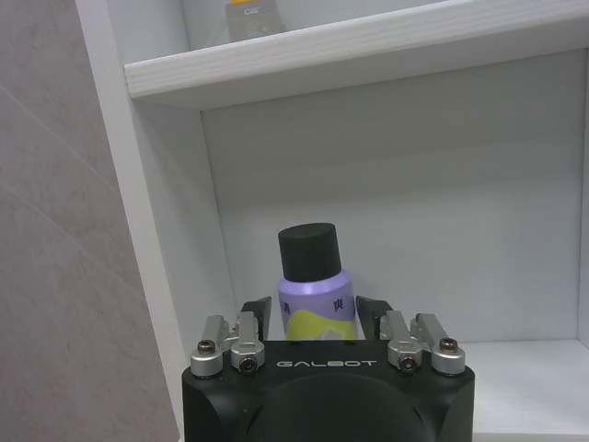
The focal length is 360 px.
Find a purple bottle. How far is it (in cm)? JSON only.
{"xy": [316, 295], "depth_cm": 19.8}
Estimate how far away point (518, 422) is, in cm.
20.5
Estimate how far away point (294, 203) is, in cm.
28.6
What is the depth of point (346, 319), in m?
0.202
